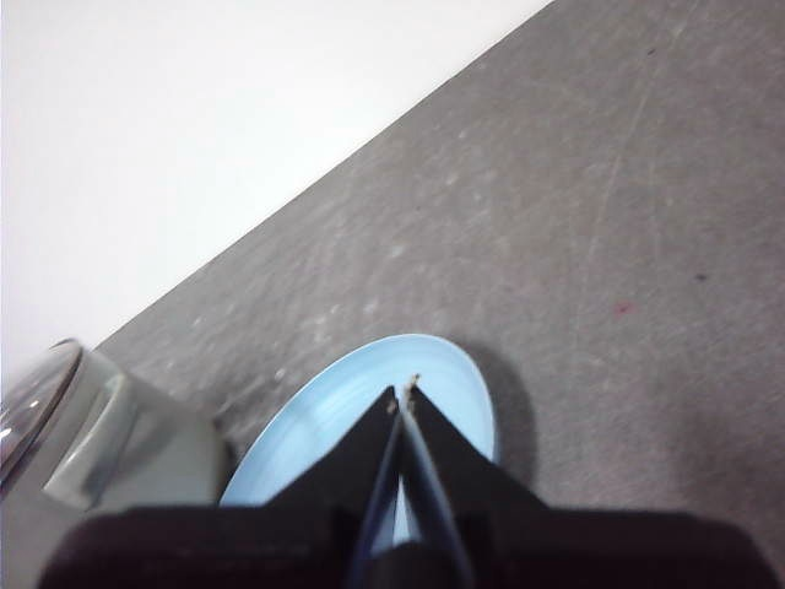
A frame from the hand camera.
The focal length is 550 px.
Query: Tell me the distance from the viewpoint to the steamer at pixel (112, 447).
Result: 0.286 metres
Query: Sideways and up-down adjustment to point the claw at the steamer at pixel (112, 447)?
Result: left by 0.149 metres; down by 0.105 metres
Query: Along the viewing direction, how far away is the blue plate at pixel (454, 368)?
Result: 0.305 metres
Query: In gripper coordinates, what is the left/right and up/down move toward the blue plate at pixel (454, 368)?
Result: right by 0.029 metres; down by 0.077 metres
